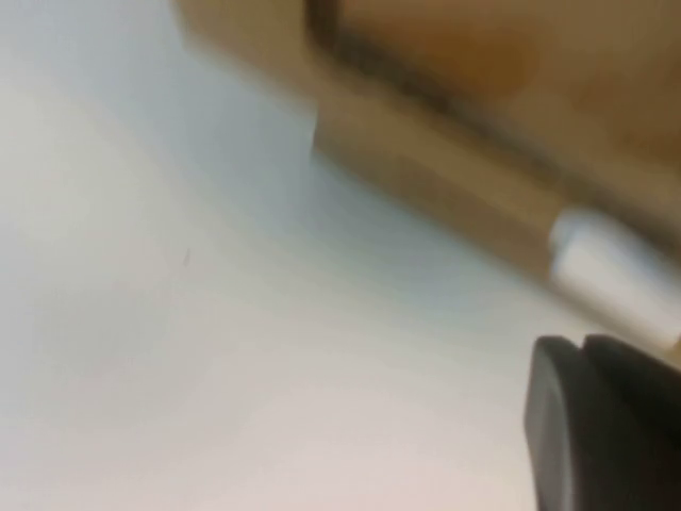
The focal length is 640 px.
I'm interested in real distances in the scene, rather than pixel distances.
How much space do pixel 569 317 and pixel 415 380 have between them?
0.298ft

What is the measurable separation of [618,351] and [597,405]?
1.32 inches

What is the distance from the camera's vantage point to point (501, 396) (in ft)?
1.024

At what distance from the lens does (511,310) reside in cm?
33.8

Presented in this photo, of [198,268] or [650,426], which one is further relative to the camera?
[198,268]

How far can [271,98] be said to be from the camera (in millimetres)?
414

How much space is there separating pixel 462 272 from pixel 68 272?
0.683 ft

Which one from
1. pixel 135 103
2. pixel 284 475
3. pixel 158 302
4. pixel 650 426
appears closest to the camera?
pixel 650 426

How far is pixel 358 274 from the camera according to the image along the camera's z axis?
13.59 inches

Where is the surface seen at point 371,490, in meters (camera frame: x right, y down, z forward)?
(0.018, 0.101, 0.286)

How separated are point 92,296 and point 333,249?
0.128m

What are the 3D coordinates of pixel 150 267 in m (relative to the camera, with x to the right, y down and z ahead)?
(-0.096, 0.003, 0.341)

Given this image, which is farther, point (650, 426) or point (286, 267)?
point (286, 267)

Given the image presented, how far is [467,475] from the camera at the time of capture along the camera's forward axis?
292mm

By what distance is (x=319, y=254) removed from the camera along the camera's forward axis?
1.151 feet

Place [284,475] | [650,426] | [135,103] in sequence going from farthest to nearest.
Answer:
1. [135,103]
2. [284,475]
3. [650,426]

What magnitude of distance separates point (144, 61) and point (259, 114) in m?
0.089

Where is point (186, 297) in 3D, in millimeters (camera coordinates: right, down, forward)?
(-75, 18, 333)

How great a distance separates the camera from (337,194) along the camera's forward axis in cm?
37.4

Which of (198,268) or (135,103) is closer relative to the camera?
(198,268)

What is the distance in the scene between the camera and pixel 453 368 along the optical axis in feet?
1.045

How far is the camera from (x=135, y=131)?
0.392 m

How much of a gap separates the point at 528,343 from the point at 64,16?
0.374m
